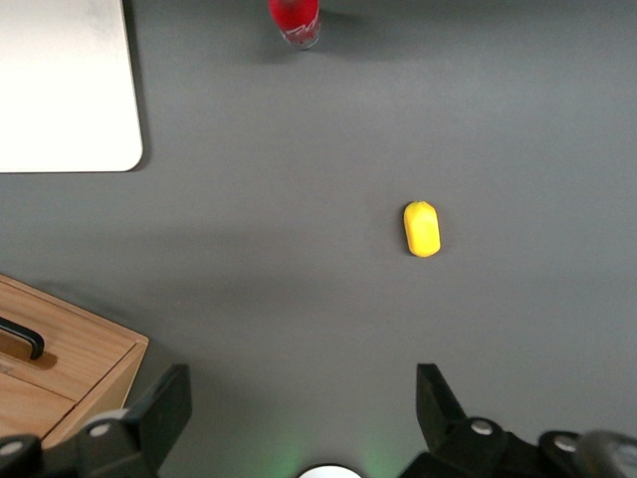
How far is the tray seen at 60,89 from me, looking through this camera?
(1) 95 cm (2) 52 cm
2
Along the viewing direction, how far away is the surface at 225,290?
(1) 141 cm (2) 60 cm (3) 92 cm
2
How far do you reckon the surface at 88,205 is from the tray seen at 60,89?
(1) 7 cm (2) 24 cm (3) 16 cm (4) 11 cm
3
